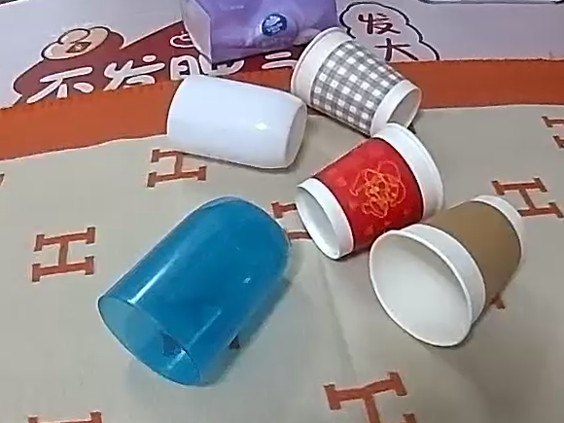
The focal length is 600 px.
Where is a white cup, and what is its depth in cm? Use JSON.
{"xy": [228, 121], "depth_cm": 45.5}
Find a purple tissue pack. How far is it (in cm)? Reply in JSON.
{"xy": [265, 6], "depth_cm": 57.4}
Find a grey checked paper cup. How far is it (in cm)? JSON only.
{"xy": [341, 77], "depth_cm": 47.4}
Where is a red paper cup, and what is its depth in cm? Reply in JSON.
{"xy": [384, 186], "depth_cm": 38.8}
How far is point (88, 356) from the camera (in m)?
0.382
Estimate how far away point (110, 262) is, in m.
0.432
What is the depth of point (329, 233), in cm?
41.0
